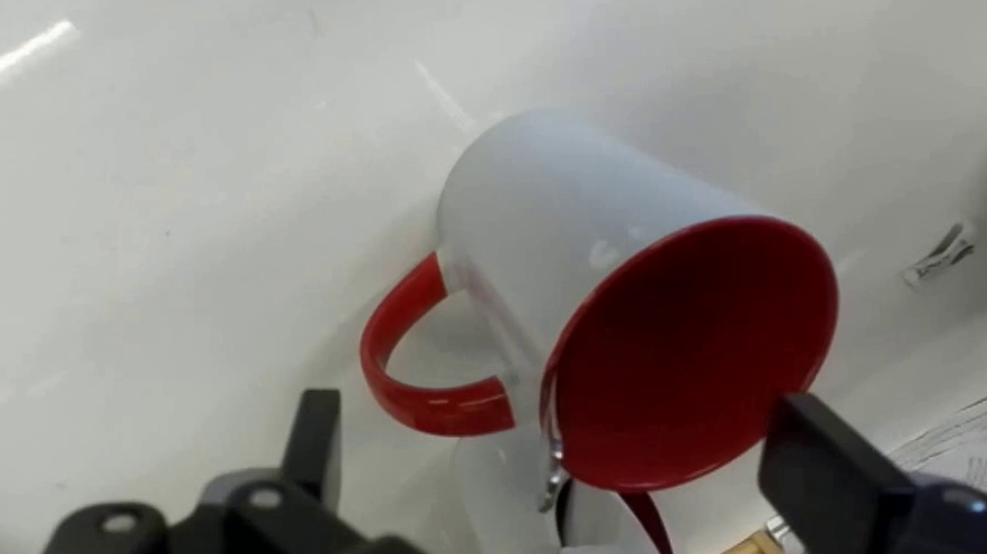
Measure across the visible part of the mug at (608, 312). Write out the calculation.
Actual size ≈ 8.4 cm
Edge pixels: (547, 441), (677, 170)
Size in pixels = sqrt((677 - 547)^2 + (441 - 170)^2) = 301 px
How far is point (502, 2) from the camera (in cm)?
26.7
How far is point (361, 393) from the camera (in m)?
0.33
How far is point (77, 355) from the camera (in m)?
0.29
